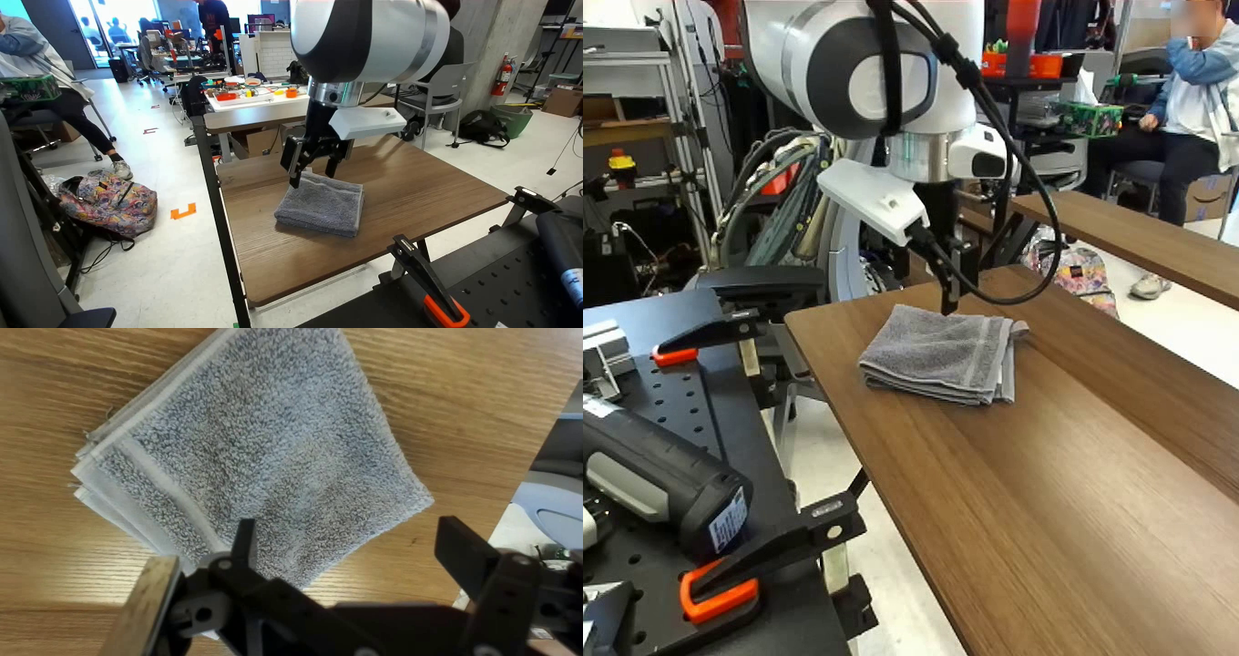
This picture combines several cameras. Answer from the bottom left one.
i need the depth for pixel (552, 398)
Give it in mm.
202
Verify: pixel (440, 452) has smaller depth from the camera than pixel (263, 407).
No
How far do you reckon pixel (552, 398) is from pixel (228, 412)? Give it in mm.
193
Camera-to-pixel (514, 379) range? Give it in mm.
194
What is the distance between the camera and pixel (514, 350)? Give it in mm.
187
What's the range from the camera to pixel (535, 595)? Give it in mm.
91
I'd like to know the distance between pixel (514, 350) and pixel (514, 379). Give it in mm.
16
